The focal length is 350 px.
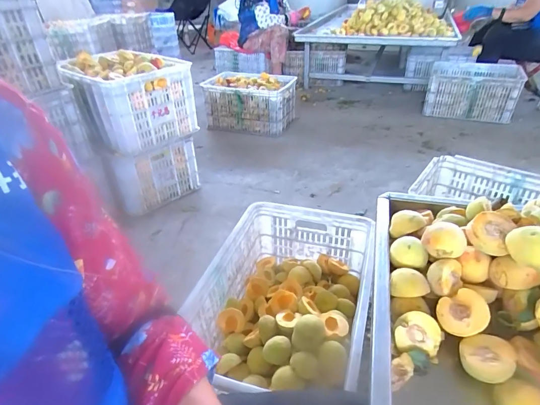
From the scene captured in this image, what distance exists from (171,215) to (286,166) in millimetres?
666

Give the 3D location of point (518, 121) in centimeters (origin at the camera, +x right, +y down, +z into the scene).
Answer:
(144.5, -47.1, 201.8)

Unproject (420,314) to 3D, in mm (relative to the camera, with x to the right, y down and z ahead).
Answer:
(201, 149, 461)

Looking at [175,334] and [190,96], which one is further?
[190,96]

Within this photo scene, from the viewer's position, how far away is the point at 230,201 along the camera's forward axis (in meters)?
1.552

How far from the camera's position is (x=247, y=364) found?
2.539 ft

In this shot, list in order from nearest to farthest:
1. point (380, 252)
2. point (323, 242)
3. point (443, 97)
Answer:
point (380, 252) < point (323, 242) < point (443, 97)

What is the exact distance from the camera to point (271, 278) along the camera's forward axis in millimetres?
1041

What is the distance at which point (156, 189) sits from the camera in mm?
1526

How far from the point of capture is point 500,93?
6.656 feet

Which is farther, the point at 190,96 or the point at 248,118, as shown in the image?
the point at 248,118

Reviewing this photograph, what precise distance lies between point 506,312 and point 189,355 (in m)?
0.437

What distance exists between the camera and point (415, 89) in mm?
2446

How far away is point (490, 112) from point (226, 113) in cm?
162.1

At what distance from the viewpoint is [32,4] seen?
1016mm

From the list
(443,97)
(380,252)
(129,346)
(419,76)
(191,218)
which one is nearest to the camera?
(129,346)

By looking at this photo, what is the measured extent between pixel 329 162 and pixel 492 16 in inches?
54.32

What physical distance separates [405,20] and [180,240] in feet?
6.274

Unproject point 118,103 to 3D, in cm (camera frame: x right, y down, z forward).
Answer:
(-53.2, -34.8, 121.3)

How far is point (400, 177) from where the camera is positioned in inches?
67.64

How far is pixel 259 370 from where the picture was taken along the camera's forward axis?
2.461ft

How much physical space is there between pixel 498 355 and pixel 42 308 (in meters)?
0.483

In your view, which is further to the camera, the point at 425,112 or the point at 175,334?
the point at 425,112
